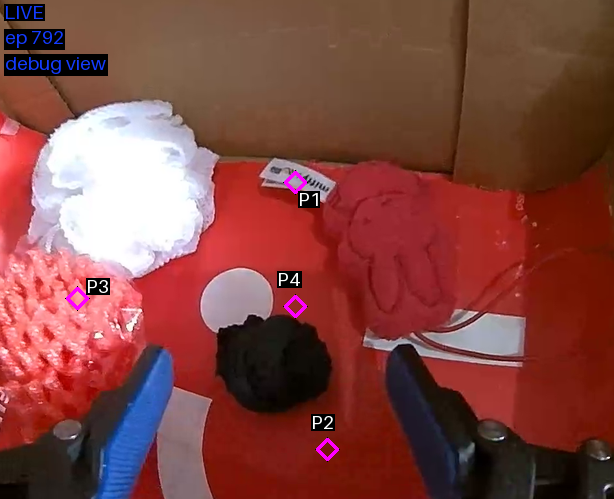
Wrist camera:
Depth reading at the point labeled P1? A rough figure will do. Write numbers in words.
Seventeen centimetres.

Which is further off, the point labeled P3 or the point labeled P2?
The point labeled P2.

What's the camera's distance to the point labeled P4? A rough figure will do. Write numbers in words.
Sixteen centimetres.

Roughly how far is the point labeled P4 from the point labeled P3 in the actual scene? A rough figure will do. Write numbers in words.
Nine centimetres.

